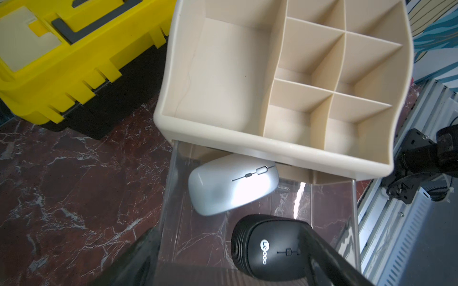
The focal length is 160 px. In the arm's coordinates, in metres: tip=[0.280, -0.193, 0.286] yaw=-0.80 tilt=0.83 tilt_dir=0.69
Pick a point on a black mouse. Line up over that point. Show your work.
Black mouse: at (270, 247)
Spot straight below the gripper: (216, 213)
Offset right in the picture ≈ 0.050 m
Offset up in the picture ≈ -0.025 m
Picture right, in the arm's axes = (cos(yaw), sin(yaw)) = (cos(-0.80), sin(-0.80)) = (0.697, -0.717)
Picture up, in the arm's axes = (-sin(yaw), cos(yaw)) = (0.717, 0.697)
Move = offset right · picture right + offset up · picture up = 0.050 · (0.697, -0.717) + (-0.025) · (0.717, 0.697) = (0.017, -0.053) m
New position = tip + move = (0.280, -0.193) + (0.017, -0.053) = (0.297, -0.246) m
Distance to move = √(0.017² + (-0.053)²) = 0.056 m
Lined up already (within 0.02 m)? 0.056 ≥ 0.02, so no
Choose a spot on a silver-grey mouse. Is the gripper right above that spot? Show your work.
Silver-grey mouse: at (231, 188)
Spot straight below the gripper: (216, 213)
Offset right in the picture ≈ 0.010 m
Offset up in the picture ≈ 0.031 m
Picture right, in the arm's axes = (cos(yaw), sin(yaw)) = (cos(-0.80), sin(-0.80)) = (0.697, -0.717)
Picture up, in the arm's axes = (-sin(yaw), cos(yaw)) = (0.717, 0.697)
Move = offset right · picture right + offset up · picture up = 0.010 · (0.697, -0.717) + 0.031 · (0.717, 0.697) = (0.029, 0.014) m
New position = tip + move = (0.280, -0.193) + (0.029, 0.014) = (0.309, -0.179) m
Distance to move = √(0.029² + 0.014²) = 0.032 m
Lined up (within 0.02 m)? 0.032 ≥ 0.02, so no
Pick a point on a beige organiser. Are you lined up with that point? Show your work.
Beige organiser: at (223, 74)
Spot straight below the gripper: (216, 213)
Offset right in the picture ≈ -0.003 m
Offset up in the picture ≈ 0.139 m
Picture right, in the arm's axes = (cos(yaw), sin(yaw)) = (cos(-0.80), sin(-0.80)) = (0.697, -0.717)
Picture up, in the arm's axes = (-sin(yaw), cos(yaw)) = (0.717, 0.697)
Move = offset right · picture right + offset up · picture up = -0.003 · (0.697, -0.717) + 0.139 · (0.717, 0.697) = (0.098, 0.099) m
New position = tip + move = (0.280, -0.193) + (0.098, 0.099) = (0.378, -0.094) m
Distance to move = √(0.098² + 0.099²) = 0.139 m
Lined up (within 0.02 m)? 0.139 ≥ 0.02, so no
